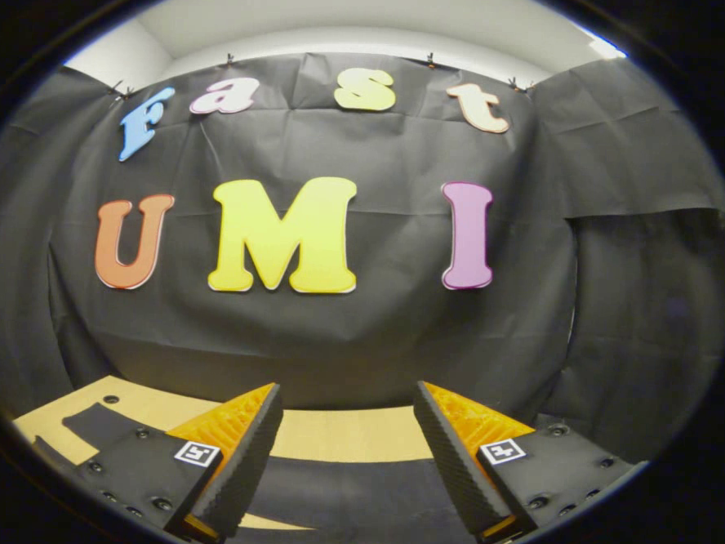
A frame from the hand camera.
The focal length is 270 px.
**Question:** Is the table at (329, 433) in excess of 38 inches from the lens?
**Answer:** no

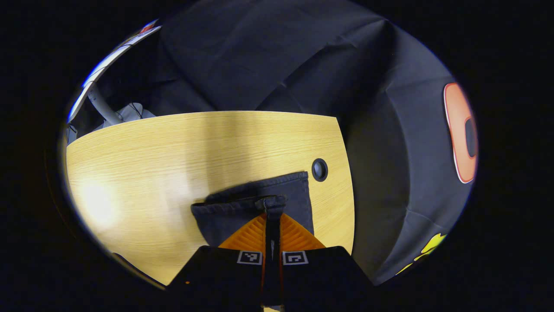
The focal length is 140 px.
**Question:** Is the spot at pixel (230, 59) in excess of 9.3 inches from the lens?
**Answer:** yes

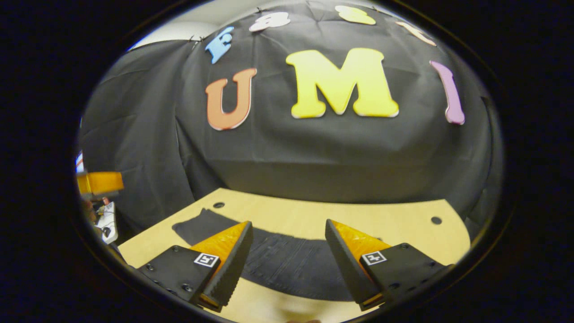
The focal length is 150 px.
**Question:** Is the black cloth wall at (314, 161) in excess of 40 inches from the lens?
**Answer:** no

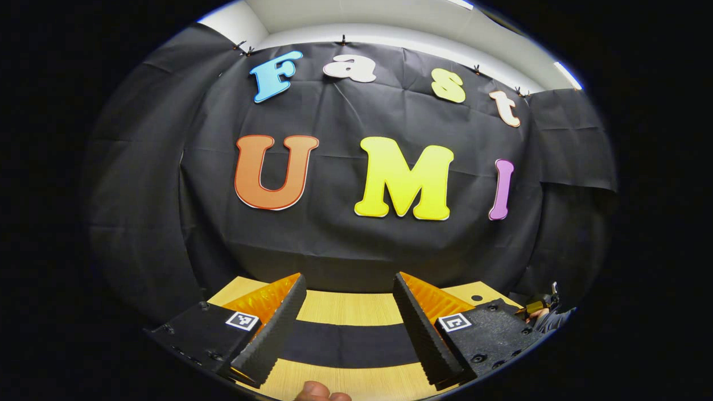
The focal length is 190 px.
**Question:** Is the spot at pixel (257, 296) in excess of 8 inches from the lens?
**Answer:** no

